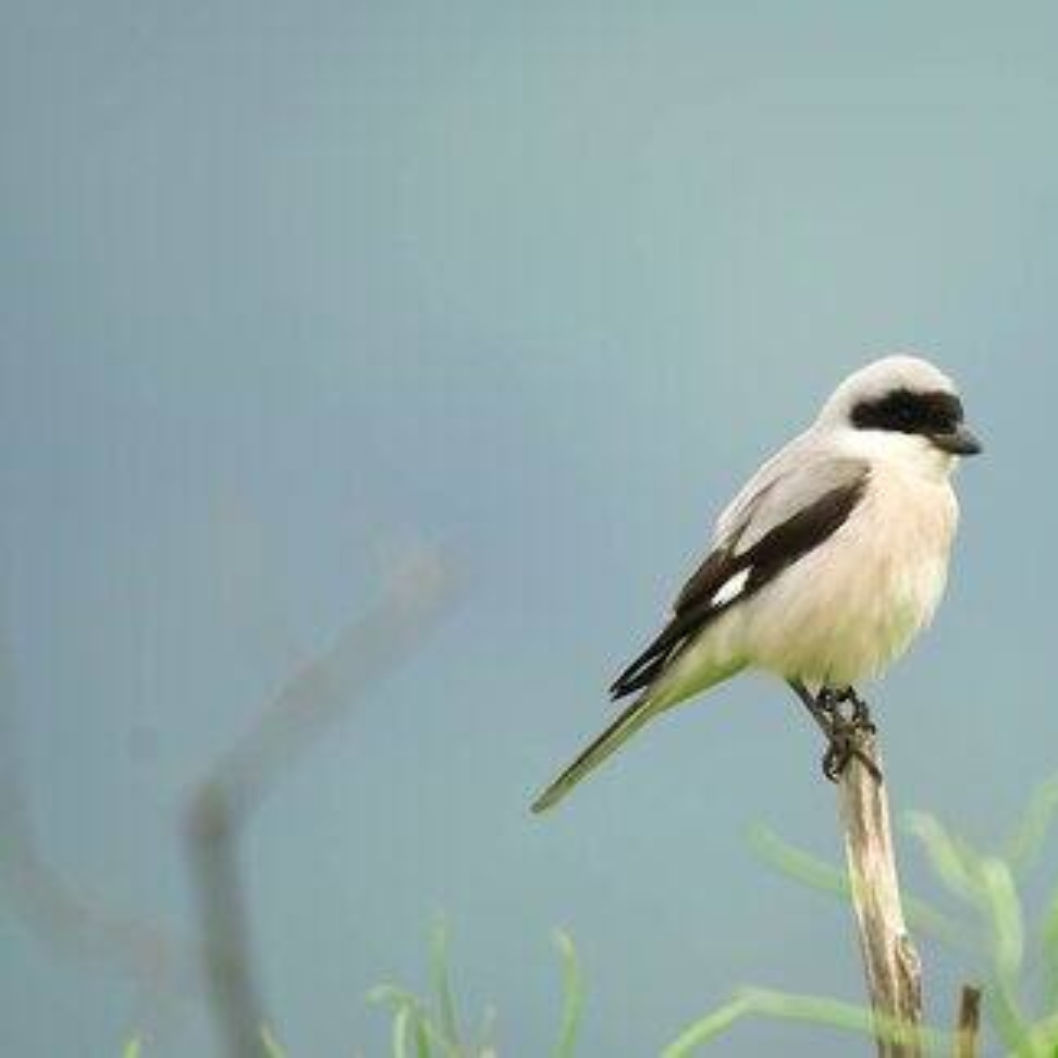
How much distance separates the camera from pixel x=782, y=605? About 117.4 cm
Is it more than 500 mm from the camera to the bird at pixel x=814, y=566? Yes
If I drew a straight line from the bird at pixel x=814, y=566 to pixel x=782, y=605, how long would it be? About 1.6 cm
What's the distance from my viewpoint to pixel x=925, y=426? About 122.2 cm
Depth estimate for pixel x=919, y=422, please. About 122.2 cm
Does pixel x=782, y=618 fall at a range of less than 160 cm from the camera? Yes
